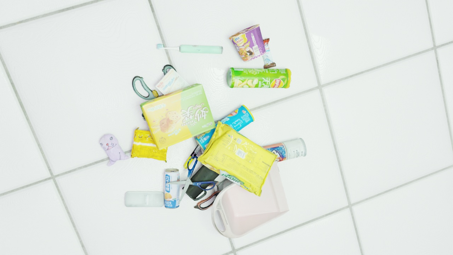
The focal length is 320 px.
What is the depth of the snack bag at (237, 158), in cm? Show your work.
Edge pixels: (209, 141), (267, 176)
Actual span parallel to the image plane ≈ 22.3 cm
Span in pixels = √((267 − 209)² + (176 − 141)²) = 68 px
Depth = focal length × actual span ÷ span in pixels = 320 × 22.3 ÷ 68 = 104.9 cm
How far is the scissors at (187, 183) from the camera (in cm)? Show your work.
Edge pixels: (178, 204), (212, 181)
Actual span parallel to the image plane ≈ 13.8 cm
Span in pixels = √((212 − 178)² + (204 − 181)²) = 41 px
Depth = focal length × actual span ÷ span in pixels = 320 × 13.8 ÷ 41 = 107.7 cm
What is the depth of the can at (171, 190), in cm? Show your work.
Edge pixels: (171, 168), (171, 208)
Actual span parallel to the image plane ≈ 14.2 cm
Span in pixels = 208 − 168 = 40 px
Depth = focal length × actual span ÷ span in pixels = 320 × 14.2 ÷ 40 = 113.6 cm
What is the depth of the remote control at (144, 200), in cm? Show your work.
Edge pixels: (124, 199), (164, 199)
Actual span parallel to the image plane ≈ 14.1 cm
Span in pixels = 164 − 124 = 40 px
Depth = focal length × actual span ÷ span in pixels = 320 × 14.1 ÷ 40 = 112.8 cm
